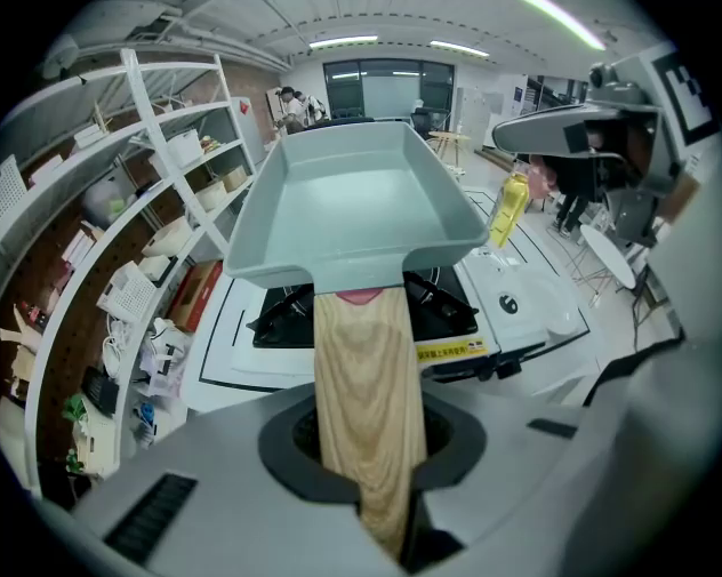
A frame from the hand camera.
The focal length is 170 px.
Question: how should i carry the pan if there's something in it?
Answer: hold it firmly by the handle and keep it level so nothing spills.

Question: distance from camera to the surface at 353,211? In cm, please.
Answer: 12.9

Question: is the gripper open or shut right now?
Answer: it's partly closed, gripping something between its jaws.

Question: What's the depth of the surface at 325,269 in this frame? In cm, please.
Answer: 7.7

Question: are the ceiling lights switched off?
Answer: no, the ceiling lights are on.

Question: I need to know which of the spot at 444,312 and the surface at 215,319 is farther from the camera.
Answer: surface at 215,319

Question: Compare the surface at 403,241 with the surface at 507,385: which one is closer to the camera?
Answer: surface at 403,241

